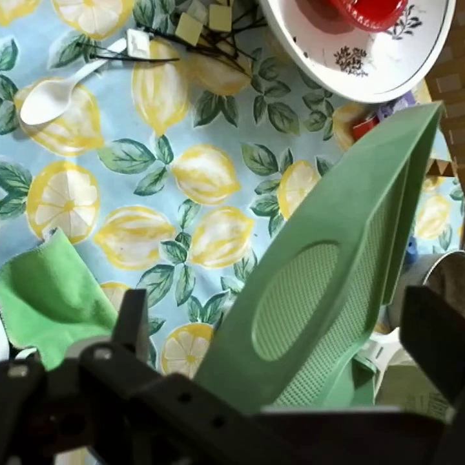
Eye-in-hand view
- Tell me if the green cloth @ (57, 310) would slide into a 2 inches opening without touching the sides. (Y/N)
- N
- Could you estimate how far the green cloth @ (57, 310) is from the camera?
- Around 429 millimetres
